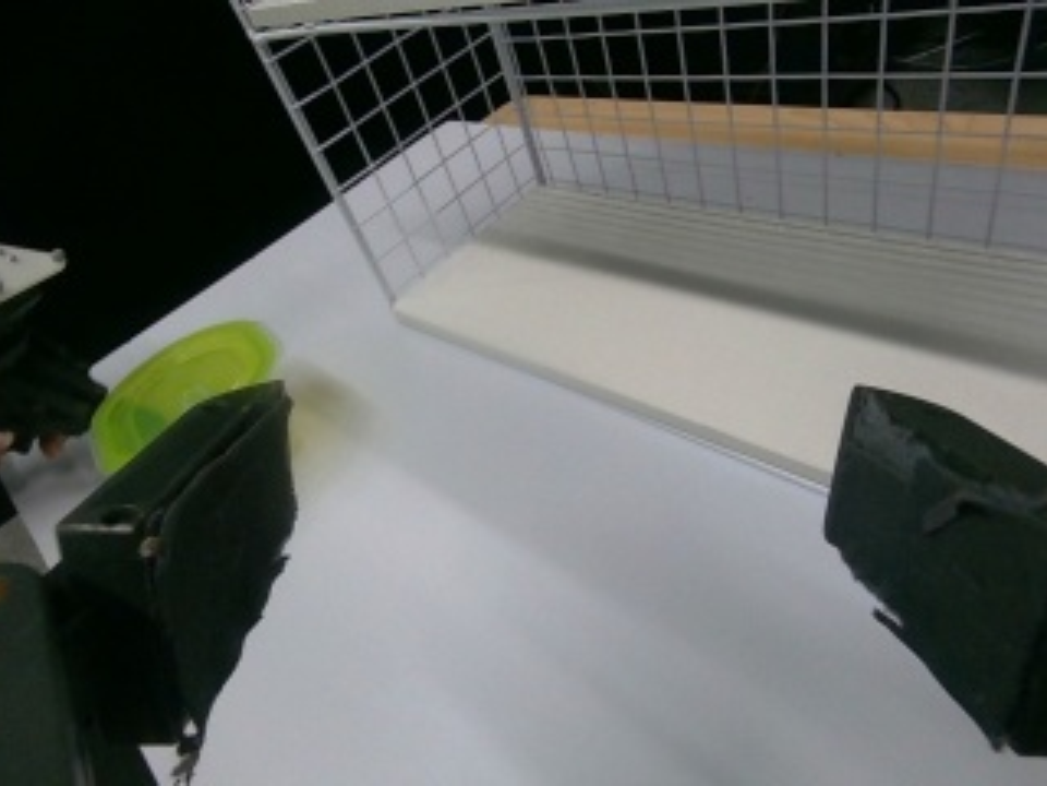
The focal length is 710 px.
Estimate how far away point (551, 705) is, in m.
0.255
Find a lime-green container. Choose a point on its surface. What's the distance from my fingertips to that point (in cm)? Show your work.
Where the fingertips would meet: pixel (545, 434), depth ≈ 11.2 cm
Lime-green container: pixel (181, 384), depth ≈ 41.9 cm
Ahead = object depth - fingertip depth = 41.9 - 11.2 = 30.7 cm
Right of the fingertips ≈ -19.0 cm
Down from the fingertips ≈ -1.1 cm
Straight-line distance = sqrt(ahead^2 + right^2 + down^2) = sqrt(30.7^2 + (-19.0)^2 + (-1.1)^2) = 36.1 cm
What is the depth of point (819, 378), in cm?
30.6
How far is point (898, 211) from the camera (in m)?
0.387
